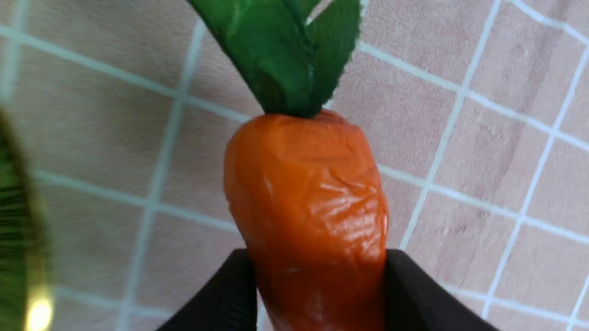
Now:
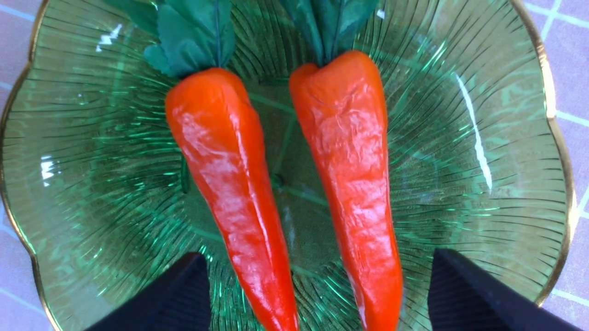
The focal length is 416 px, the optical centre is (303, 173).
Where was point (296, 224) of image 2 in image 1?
out of view
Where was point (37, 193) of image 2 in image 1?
out of view
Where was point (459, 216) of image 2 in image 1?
out of view
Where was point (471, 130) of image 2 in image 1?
out of view
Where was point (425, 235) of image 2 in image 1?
out of view
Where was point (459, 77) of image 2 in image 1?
out of view
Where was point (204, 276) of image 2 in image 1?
on the gripper
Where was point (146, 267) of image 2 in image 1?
out of view
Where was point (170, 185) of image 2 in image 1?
out of view
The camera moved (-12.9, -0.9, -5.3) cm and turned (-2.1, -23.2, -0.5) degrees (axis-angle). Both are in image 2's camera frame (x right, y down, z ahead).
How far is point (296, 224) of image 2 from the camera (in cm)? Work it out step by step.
Match in image 1: out of view, so can't triangulate
Depth ~ 22.5 cm
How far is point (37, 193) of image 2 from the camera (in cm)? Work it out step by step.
Match in image 1: out of view, so can't triangulate
Depth ~ 21.3 cm
